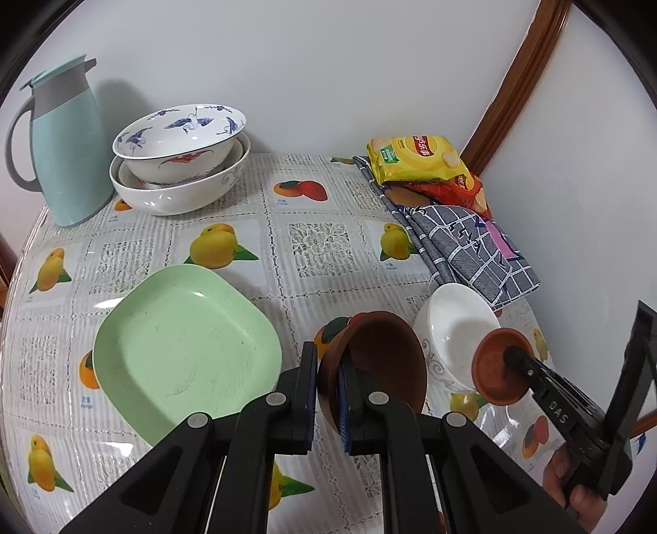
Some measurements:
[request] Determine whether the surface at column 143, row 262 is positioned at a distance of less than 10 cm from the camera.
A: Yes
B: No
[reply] B
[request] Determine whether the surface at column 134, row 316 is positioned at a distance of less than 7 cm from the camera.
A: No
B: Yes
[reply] A
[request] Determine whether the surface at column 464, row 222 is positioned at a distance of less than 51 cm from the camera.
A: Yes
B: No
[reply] A
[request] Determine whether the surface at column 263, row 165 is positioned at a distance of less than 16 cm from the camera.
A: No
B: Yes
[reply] A
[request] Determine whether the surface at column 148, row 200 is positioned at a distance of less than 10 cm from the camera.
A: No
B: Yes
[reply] A
